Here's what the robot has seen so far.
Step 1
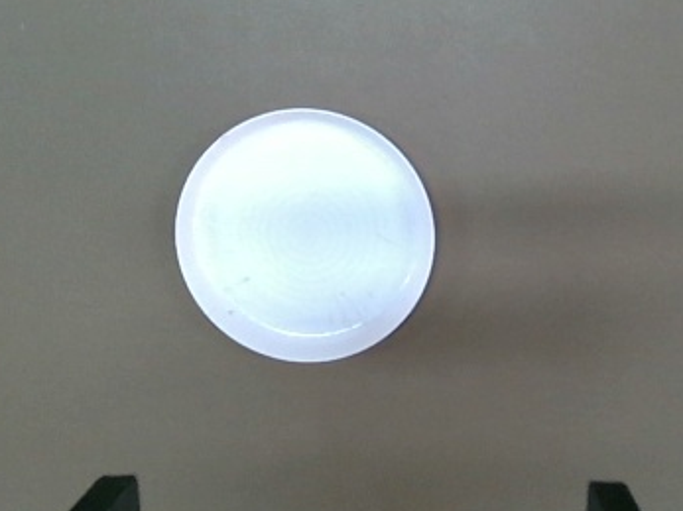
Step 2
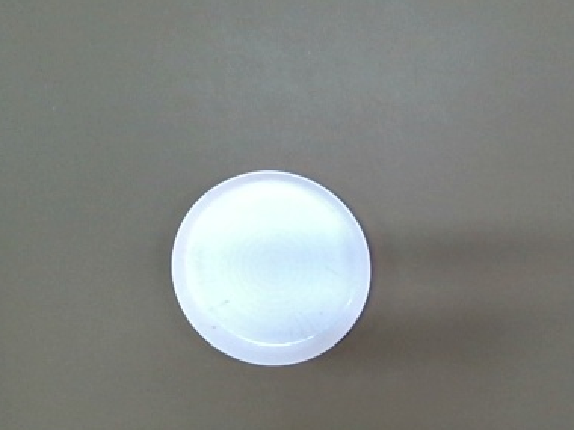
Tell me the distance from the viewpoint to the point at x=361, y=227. Roughly 54.3 cm.
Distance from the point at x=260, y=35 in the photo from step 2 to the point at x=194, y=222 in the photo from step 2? Roughly 17.9 cm in a straight line.
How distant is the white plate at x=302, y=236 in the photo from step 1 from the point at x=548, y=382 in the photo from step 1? Around 21.3 cm.
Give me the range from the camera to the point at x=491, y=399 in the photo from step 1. The depth is 57.1 cm.
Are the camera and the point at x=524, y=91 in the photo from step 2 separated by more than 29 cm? yes
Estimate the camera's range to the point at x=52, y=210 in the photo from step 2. 58.1 cm from the camera.
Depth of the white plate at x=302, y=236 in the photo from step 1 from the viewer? That's 55.8 cm.
